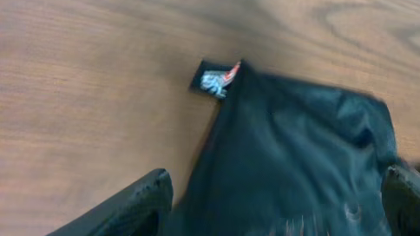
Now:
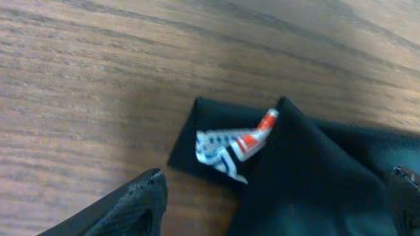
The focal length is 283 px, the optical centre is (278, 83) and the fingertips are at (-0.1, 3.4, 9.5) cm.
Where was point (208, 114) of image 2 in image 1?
[208, 66]
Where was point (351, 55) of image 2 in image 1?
[279, 44]
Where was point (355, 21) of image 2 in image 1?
[281, 28]
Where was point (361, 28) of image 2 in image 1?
[284, 31]
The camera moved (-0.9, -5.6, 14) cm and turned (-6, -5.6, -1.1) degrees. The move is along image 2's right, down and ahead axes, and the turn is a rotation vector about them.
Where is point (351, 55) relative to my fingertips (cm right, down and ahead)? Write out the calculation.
Same point in image 1: (279, 44)
Lens distortion: small
Corrected for the turn = (279, 44) rotated by (6, 5.6, 1.1) degrees = (308, 13)
Shift in x = 308 - 351 = -43 px
Pixels from centre = 308 - 278 = 30 px
Depth = (focal length * move right - pixels from centre * move ahead) / shift = (283 * (-0.9) - 30 * 14) / (-43) = (-254.7 - 420) / (-43) = -674.7 / (-43) = 15.7 cm
Right of the camera = (x - centre x) * depth / focal length = (351 - 278) * 15.7 / 283 = 4.0 cm
Down from the camera = (y - centre y) * depth / focal length = (55 - 83) * 15.7 / 283 = -1.6 cm
From the fingertips = (right, down, depth) - fingertips = (4.0, -1.6, 15.7) - (-0.1, 3.4, 9.5) = (4.1, -5.0, 6.2) cm
If I closed now, would that point be between the fingertips? no
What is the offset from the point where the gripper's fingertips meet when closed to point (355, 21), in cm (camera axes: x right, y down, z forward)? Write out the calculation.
Same point in image 1: (281, 28)
Lens distortion: small
Corrected for the turn = (281, 28) rotated by (6, 5.6, 1.1) degrees = (311, -4)
Shift in x = 311 - 355 = -44 px
Pixels from centre = 311 - 278 = 33 px
Depth = (focal length * move right - pixels from centre * move ahead) / shift = (283 * (-0.9) - 33 * 14) / (-44) = (-254.7 - 462) / (-44) = -716.7 / (-44) = 16.3 cm
Right of the camera = (x - centre x) * depth / focal length = (355 - 278) * 16.3 / 283 = 4.4 cm
Down from the camera = (y - centre y) * depth / focal length = (21 - 83) * 16.3 / 283 = -3.6 cm
From the fingertips = (right, down, depth) - fingertips = (4.4, -3.6, 16.3) - (-0.1, 3.4, 9.5) = (4.5, -7.0, 6.8) cm
If I closed now, would that point be between the fingertips? no
